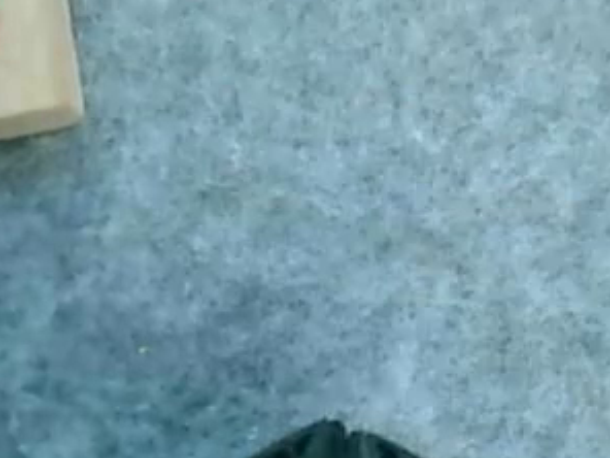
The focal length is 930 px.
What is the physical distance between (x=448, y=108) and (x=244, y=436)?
59mm

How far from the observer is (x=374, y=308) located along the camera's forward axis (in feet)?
0.457

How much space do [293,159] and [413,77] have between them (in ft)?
0.074

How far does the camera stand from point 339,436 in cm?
12.3

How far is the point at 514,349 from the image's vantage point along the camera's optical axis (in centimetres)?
13.7

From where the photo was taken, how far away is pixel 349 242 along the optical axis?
141mm

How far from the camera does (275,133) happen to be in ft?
0.476

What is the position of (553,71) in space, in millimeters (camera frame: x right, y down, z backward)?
(39, -25, -143)

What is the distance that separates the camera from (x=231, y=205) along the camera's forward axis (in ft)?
0.472

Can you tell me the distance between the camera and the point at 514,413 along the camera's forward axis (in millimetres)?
135

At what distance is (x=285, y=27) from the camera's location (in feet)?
0.486

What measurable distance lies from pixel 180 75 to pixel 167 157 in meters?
0.013

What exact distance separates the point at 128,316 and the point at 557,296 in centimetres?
6.5

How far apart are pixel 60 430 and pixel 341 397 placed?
0.135 feet

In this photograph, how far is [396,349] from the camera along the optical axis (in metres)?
0.138

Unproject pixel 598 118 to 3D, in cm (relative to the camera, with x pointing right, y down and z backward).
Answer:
(4.6, -1.7, -14.2)

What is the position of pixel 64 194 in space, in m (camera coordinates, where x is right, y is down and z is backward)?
(-0.036, -0.005, -0.146)
